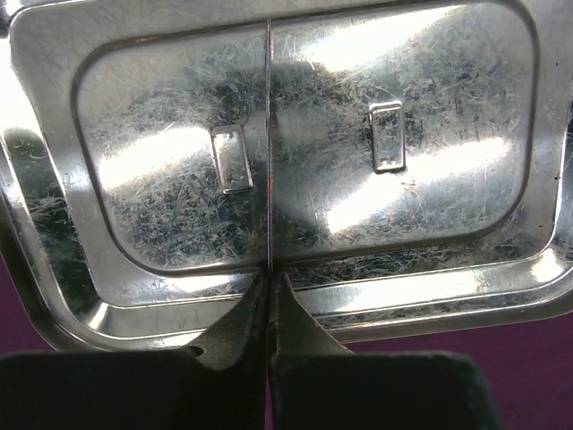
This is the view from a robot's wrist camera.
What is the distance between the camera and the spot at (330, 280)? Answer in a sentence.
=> From where the picture was taken, the spot at (330, 280) is about 14.9 cm away.
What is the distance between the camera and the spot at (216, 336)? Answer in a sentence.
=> From where the picture was taken, the spot at (216, 336) is about 8.2 cm away.
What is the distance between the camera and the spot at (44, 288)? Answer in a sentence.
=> From where the picture was taken, the spot at (44, 288) is about 14.8 cm away.
